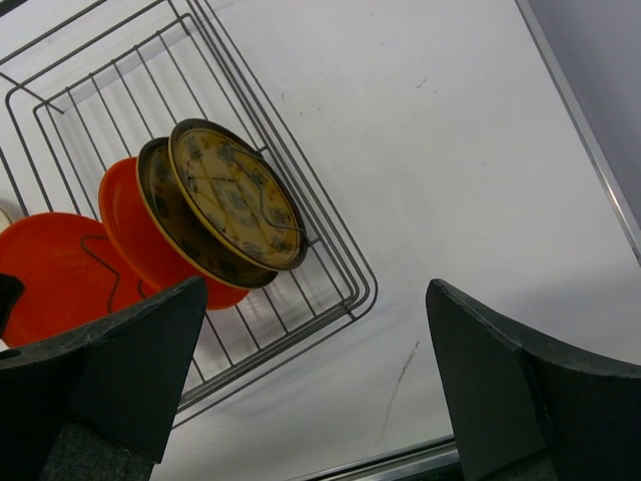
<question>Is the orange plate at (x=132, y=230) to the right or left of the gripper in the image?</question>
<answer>left</answer>
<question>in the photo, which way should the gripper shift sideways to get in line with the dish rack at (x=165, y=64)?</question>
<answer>left</answer>
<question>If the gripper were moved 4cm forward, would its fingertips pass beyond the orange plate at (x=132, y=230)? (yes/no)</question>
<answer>no</answer>
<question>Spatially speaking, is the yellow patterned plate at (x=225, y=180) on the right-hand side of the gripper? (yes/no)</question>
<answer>no</answer>
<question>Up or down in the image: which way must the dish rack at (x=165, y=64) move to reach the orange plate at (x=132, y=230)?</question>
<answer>down</answer>
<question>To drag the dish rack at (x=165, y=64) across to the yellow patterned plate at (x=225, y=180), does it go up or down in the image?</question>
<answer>down</answer>
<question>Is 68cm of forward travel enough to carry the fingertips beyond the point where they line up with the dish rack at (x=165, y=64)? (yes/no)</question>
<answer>yes</answer>
